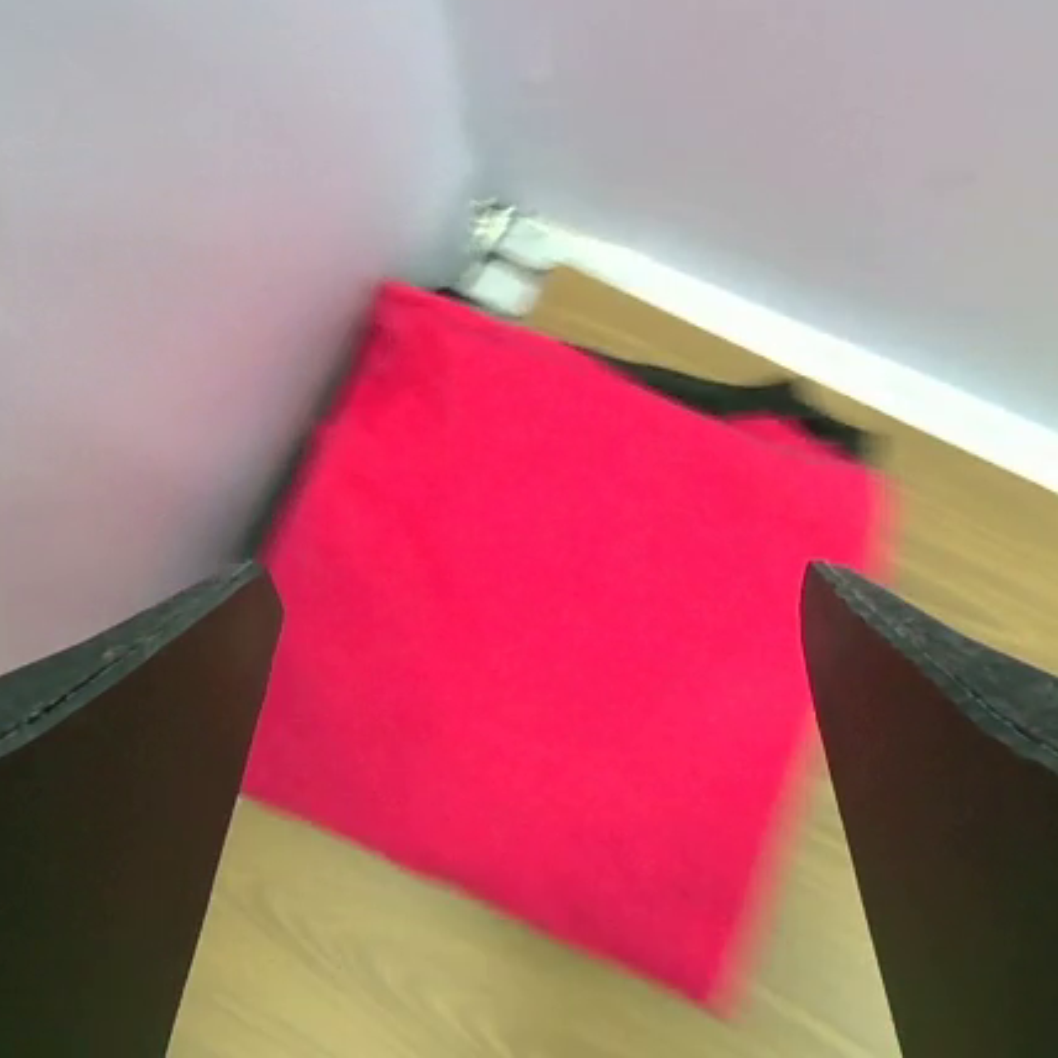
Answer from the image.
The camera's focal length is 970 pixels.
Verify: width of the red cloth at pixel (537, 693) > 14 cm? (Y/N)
Y

